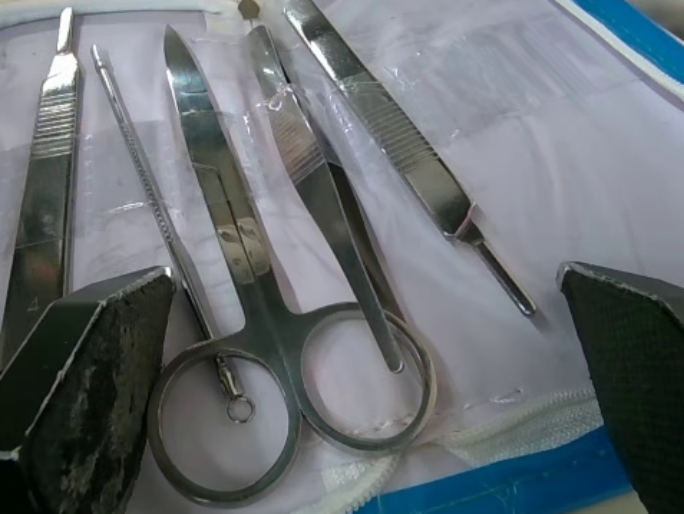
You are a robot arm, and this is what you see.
the point at (x=6, y=162)-the point at (x=587, y=338) closer to camera ... The point at (x=587, y=338).
the point at (x=291, y=494)-the point at (x=108, y=108) closer to camera ... The point at (x=291, y=494).
the point at (x=125, y=88)-the point at (x=277, y=239) closer to camera ... The point at (x=277, y=239).
Euclidean the point at (x=108, y=108)–the point at (x=6, y=162) ... 28 millimetres.
camera-to-point at (x=657, y=40) distance ... 141 millimetres.
straight-line distance the point at (x=277, y=239) to the point at (x=587, y=338) ... 58 millimetres.
